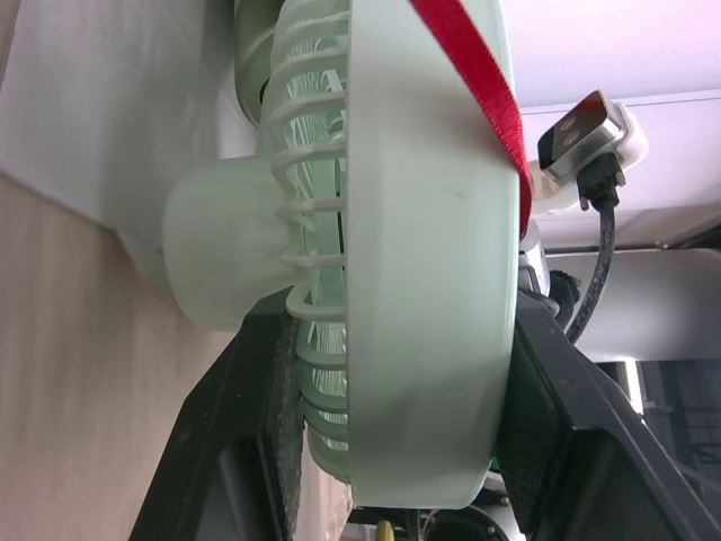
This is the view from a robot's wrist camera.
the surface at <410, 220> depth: 6.0 cm
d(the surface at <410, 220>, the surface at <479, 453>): 3.8 cm
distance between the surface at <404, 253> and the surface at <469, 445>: 3.3 cm
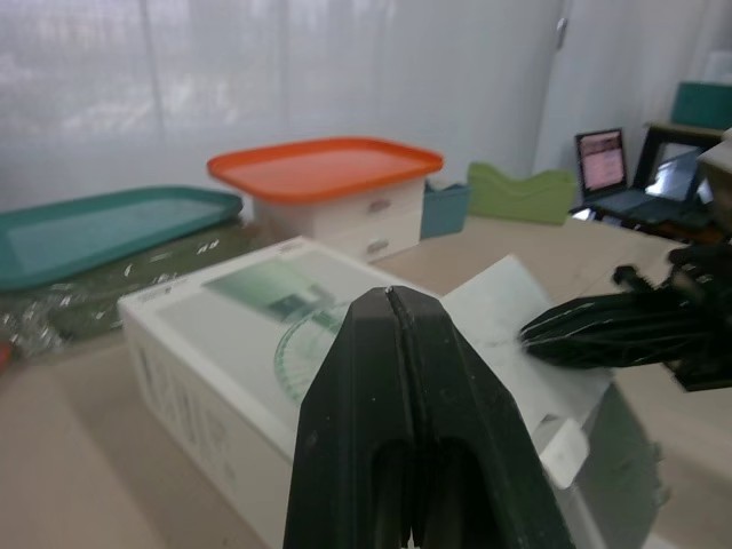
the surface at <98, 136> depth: 57.8 cm
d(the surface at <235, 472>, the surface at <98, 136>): 52.7 cm
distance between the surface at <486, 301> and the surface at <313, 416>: 16.7 cm
